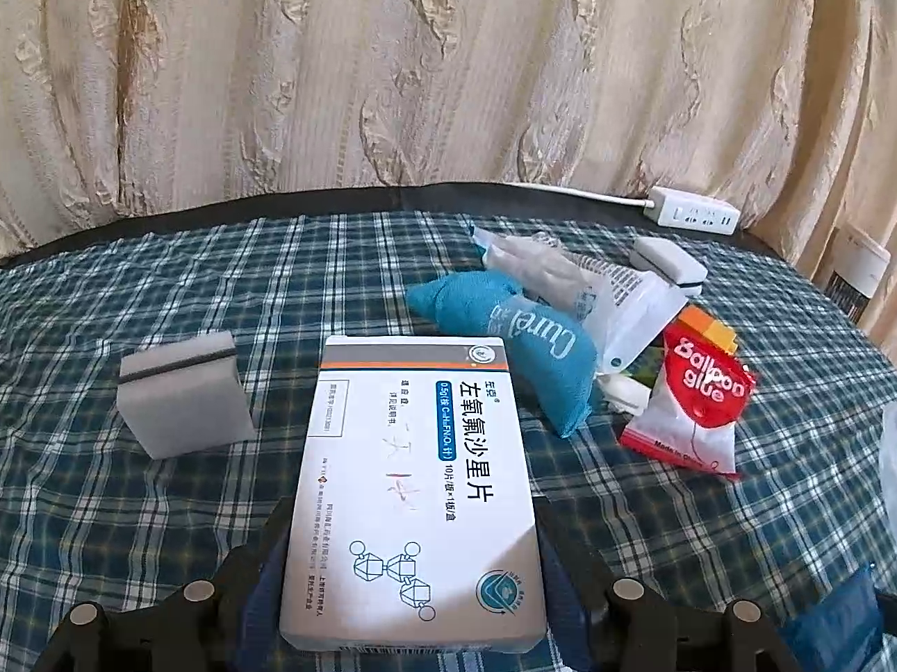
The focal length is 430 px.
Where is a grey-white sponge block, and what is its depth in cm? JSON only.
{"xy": [185, 392], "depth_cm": 14.8}
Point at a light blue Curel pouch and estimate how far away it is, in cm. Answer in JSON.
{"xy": [519, 337], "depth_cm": 18.9}
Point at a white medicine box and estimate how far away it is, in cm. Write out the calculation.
Pixel: (415, 496)
Endpoints: (295, 493), (531, 495)
Size in the image = sqrt((531 - 295)**2 + (495 - 493)**2) = 236 px
True size ~ 6.4 cm
Distance from the camera = focal length * true size / size in the image = 430 * 6.4 / 236 = 11.7 cm
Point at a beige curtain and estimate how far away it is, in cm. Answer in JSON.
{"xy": [380, 45], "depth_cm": 30.4}
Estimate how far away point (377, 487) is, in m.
0.11
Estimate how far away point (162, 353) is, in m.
0.15
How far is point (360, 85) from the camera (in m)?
0.33
